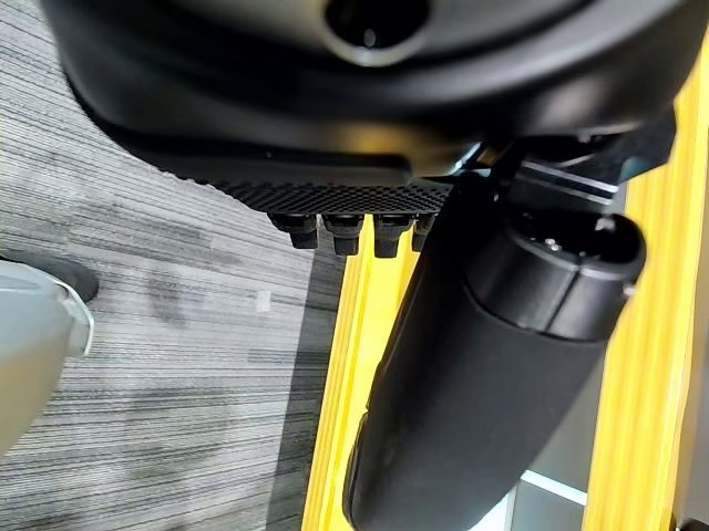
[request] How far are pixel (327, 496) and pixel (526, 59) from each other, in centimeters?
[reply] ~65.2cm
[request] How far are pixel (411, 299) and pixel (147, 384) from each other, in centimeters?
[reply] ~61.9cm
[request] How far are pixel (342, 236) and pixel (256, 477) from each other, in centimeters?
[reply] ~69.0cm
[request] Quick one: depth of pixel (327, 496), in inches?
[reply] That's 21.9in.
